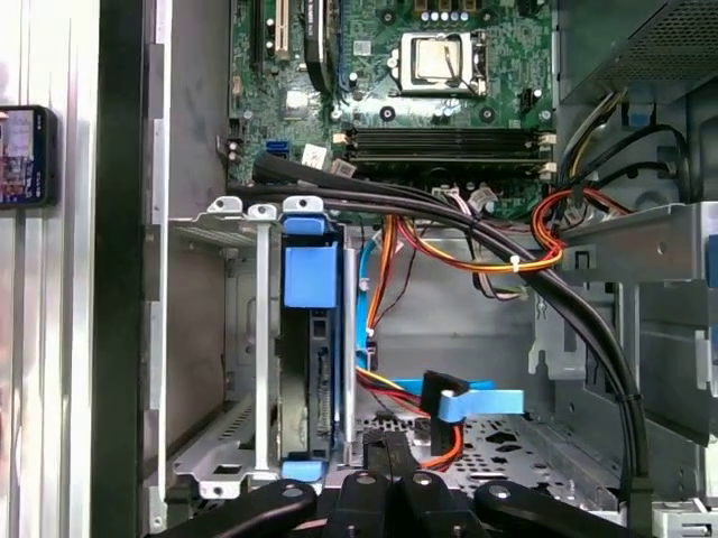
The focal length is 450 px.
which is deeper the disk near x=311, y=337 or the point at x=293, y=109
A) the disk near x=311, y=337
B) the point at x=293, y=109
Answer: B
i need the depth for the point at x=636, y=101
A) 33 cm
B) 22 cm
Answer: A
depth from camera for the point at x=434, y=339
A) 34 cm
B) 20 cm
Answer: A
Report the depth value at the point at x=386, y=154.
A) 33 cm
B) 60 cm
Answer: A
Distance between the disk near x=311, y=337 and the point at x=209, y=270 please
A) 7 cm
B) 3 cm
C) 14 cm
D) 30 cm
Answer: C
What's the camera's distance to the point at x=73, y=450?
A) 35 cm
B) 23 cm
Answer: A
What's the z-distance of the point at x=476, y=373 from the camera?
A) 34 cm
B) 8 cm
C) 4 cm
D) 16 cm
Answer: A
